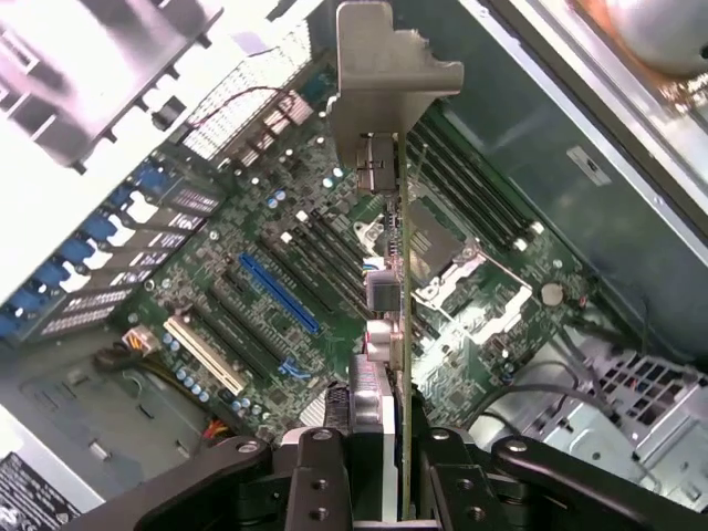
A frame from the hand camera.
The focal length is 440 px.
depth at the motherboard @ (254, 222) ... 37 centimetres
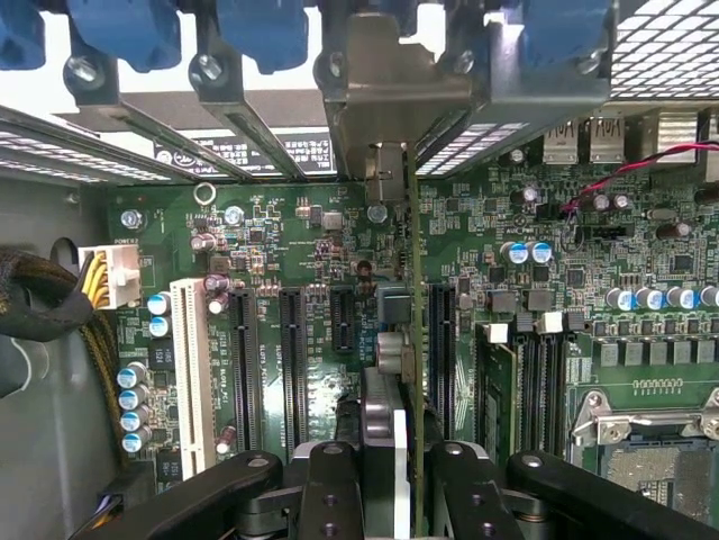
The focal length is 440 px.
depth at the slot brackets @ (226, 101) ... 7 centimetres
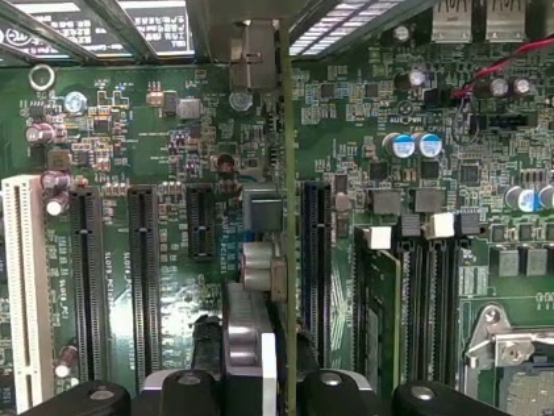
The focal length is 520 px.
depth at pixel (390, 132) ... 19 centimetres
